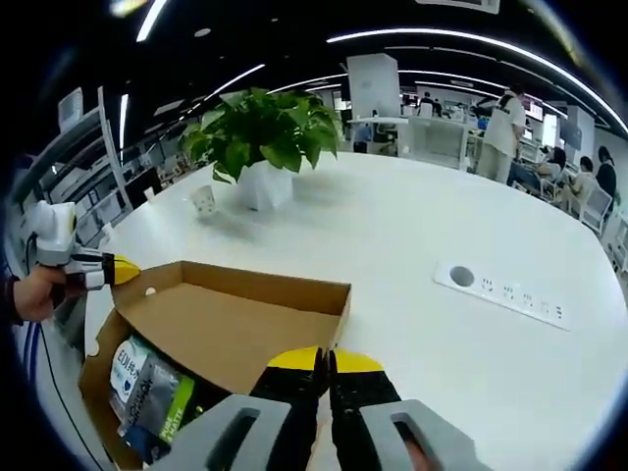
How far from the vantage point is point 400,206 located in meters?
0.439

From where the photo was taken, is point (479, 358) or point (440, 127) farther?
point (440, 127)

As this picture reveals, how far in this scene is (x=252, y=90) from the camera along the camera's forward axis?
30.1 centimetres

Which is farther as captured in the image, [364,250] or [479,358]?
[364,250]

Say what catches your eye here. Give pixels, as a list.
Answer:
- power strip [505,290]

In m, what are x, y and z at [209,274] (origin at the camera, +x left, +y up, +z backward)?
(0.168, -0.032, -0.269)

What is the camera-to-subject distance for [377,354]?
200 millimetres

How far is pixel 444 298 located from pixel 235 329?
26.0 centimetres

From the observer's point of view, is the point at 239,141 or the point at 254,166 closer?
the point at 239,141

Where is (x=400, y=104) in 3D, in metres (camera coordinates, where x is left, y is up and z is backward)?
(-1.942, 3.760, -4.021)

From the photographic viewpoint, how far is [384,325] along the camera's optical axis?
0.228 metres

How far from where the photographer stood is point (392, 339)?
0.698ft

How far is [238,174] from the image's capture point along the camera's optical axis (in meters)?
0.319

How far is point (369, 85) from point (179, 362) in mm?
5698

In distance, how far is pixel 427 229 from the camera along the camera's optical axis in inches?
14.25

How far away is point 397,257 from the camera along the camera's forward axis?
1.028ft

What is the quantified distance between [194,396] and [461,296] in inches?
12.86

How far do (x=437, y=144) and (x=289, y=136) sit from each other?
1.377m
